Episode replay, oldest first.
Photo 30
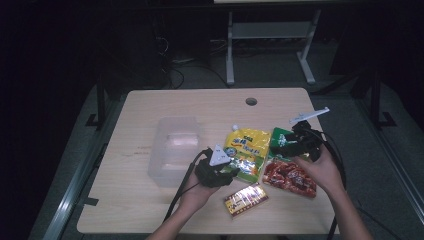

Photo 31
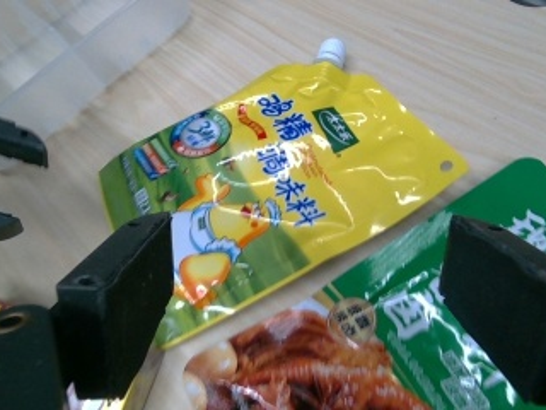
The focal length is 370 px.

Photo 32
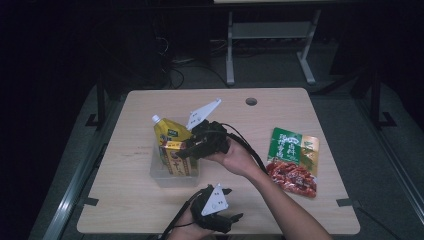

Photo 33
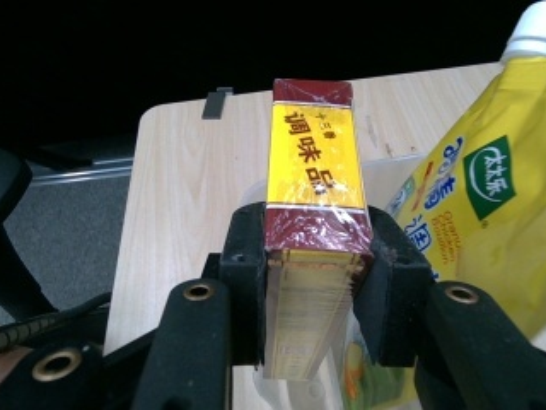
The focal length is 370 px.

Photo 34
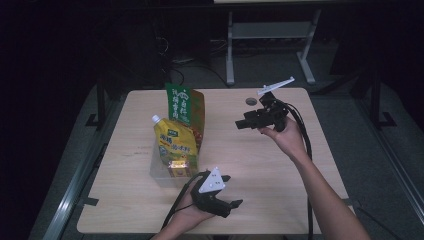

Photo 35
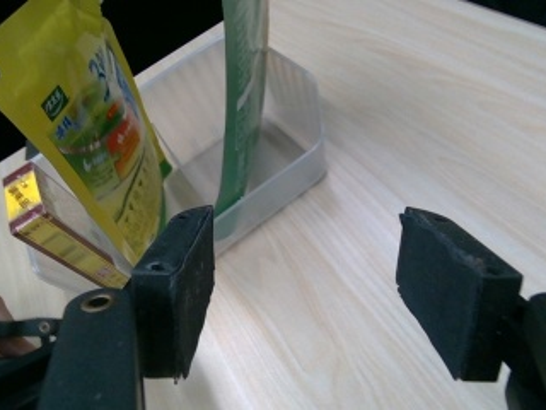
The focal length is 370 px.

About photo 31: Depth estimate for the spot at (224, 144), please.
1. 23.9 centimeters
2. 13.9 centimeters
1
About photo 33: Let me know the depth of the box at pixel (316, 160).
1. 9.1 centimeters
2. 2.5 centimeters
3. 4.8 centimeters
1
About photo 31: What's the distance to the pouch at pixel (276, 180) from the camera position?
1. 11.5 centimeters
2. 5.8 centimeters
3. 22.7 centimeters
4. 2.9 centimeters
3
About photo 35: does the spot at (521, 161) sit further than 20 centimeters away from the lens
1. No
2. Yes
2
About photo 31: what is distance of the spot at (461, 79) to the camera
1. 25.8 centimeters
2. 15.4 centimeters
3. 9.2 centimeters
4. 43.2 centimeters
1
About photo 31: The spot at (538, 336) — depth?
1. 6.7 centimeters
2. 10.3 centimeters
1
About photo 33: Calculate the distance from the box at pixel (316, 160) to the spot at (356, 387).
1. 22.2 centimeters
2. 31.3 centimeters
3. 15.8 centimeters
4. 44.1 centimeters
3
